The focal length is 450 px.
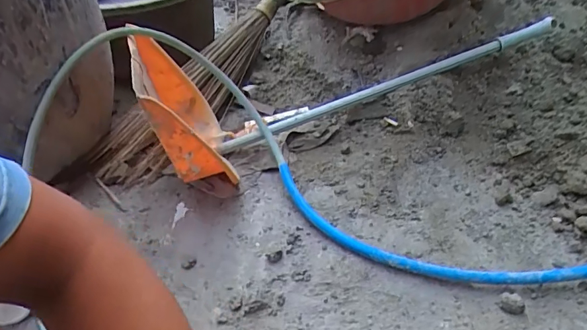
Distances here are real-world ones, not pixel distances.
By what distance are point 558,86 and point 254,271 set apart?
0.757 meters

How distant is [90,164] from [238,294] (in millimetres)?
471

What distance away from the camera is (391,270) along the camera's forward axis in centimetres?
67.2

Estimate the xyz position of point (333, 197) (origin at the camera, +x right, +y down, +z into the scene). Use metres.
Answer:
(0.072, 0.058, 0.804)

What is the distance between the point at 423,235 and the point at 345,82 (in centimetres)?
42.9

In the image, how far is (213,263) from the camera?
72.8cm

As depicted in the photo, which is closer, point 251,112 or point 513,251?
point 513,251

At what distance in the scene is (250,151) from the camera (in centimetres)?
91.9

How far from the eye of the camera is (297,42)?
1107 mm

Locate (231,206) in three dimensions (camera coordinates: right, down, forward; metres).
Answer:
(-0.116, 0.077, 0.828)

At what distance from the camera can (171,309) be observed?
302mm

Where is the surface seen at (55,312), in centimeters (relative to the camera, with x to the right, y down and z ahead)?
(-15.6, 9.6, 29.1)

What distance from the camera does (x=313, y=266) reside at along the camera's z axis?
68.8 cm

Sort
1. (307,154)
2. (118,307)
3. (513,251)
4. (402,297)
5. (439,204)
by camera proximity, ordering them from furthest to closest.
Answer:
(307,154) > (439,204) > (513,251) > (402,297) > (118,307)

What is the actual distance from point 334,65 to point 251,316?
1.990ft

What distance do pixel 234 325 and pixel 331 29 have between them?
71.6cm

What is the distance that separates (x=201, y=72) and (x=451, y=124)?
0.536 m

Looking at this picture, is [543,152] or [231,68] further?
[231,68]

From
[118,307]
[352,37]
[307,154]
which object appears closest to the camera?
[118,307]

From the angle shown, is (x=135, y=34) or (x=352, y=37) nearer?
(x=135, y=34)

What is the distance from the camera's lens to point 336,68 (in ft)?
3.366

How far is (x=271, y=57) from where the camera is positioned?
111.8 centimetres

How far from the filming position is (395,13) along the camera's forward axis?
1.060m
